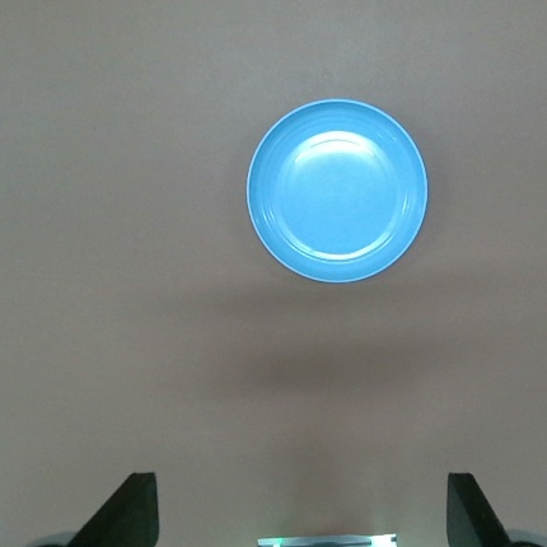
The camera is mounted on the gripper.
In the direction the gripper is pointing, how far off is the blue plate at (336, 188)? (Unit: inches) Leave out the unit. 15.9
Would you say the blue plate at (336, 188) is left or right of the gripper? right
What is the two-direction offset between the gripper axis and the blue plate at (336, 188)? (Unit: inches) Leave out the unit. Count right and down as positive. (0.5, -5.8)
